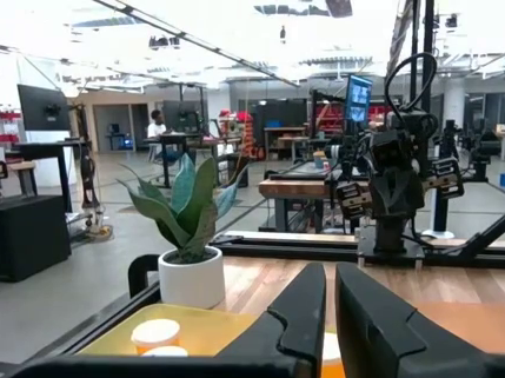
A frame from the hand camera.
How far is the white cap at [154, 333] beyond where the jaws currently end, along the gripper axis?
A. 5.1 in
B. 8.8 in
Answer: B.
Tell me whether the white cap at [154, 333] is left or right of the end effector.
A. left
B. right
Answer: A.
